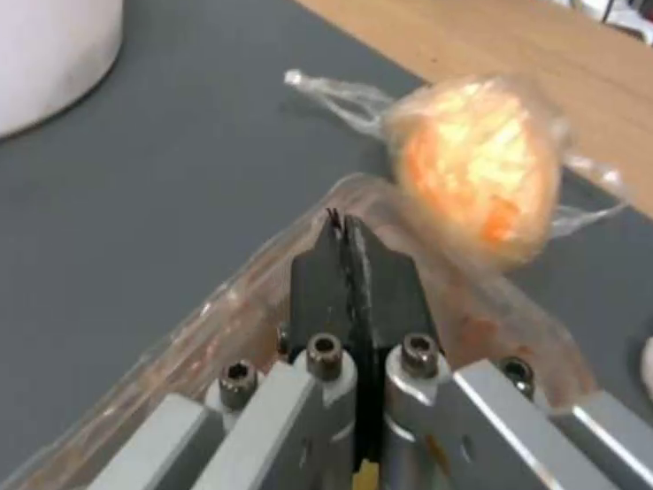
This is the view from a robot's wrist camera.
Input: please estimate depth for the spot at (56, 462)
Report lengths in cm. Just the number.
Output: 14.1
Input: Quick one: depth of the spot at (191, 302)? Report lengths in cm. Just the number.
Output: 19.1
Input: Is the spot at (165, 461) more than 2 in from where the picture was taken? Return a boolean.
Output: true
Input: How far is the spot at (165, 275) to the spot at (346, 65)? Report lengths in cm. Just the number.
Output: 19.2
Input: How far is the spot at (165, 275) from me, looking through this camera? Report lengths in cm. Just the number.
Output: 19.7
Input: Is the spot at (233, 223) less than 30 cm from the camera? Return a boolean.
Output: true
